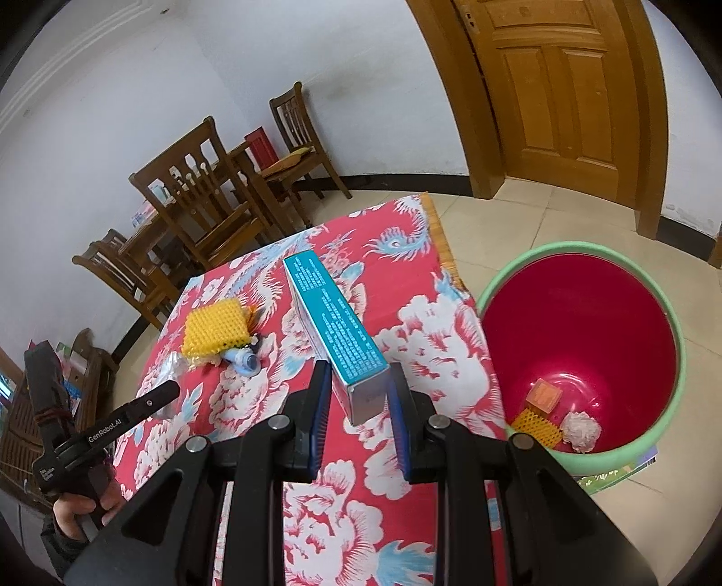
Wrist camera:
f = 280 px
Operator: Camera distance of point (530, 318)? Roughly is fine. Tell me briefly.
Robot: About 0.31 m.
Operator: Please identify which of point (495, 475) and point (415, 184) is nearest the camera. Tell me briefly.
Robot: Point (495, 475) is closest.
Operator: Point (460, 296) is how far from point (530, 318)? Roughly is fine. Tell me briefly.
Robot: I get 0.15 m.
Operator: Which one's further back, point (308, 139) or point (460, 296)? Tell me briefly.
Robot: Point (308, 139) is deeper.
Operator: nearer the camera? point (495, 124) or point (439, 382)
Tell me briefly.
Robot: point (439, 382)
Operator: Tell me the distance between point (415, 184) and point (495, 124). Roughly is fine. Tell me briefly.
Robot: Close to 0.62 m.
